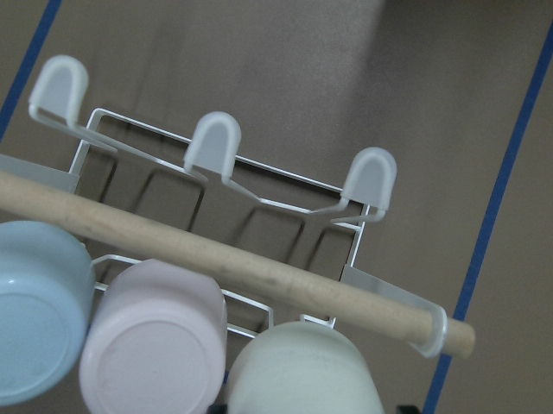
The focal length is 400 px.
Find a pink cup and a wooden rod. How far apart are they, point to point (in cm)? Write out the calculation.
Pink cup: at (154, 351), depth ≈ 16.0 cm
Wooden rod: at (304, 289), depth ≈ 14.8 cm
Offset in the image plane ≈ 6.5 cm
Depth offset = 16.0 - 14.8 = 1.2 cm
Straight-line distance = sqrt(offset in the image plane^2 + depth offset^2) = sqrt(6.5^2 + 1.2^2) = 6.6 cm
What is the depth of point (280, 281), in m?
0.147
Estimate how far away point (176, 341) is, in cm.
16.2
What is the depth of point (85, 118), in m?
0.320
